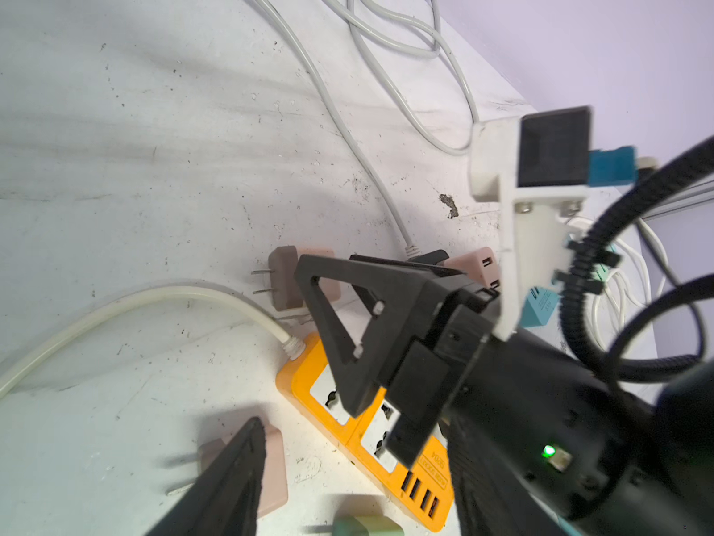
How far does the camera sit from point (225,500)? 7.1 centimeters
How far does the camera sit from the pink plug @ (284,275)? 20.6 centimeters
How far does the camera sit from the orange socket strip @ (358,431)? 20.5 centimeters
